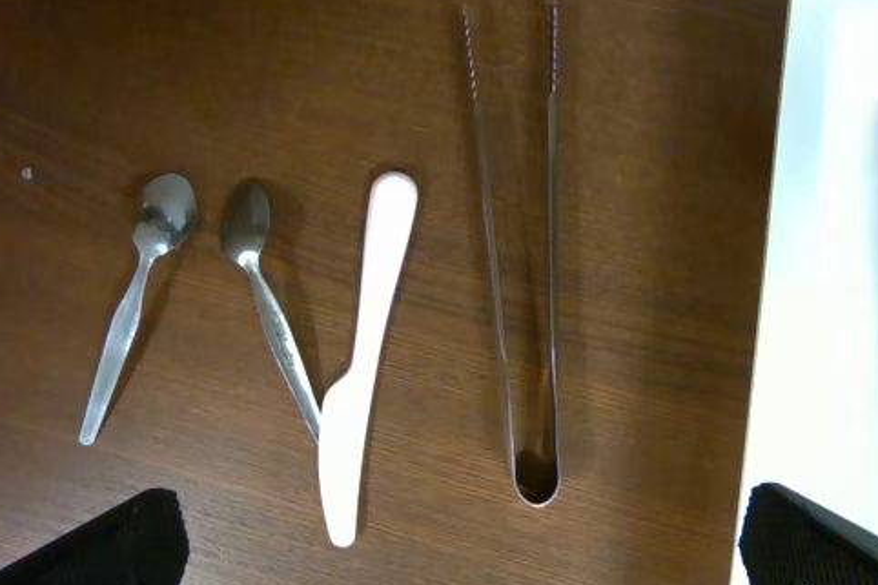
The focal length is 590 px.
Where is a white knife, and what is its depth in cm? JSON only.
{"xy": [347, 401], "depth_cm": 27.7}
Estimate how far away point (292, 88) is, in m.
0.29
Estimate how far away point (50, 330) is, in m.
0.29
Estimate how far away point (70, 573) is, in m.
0.07
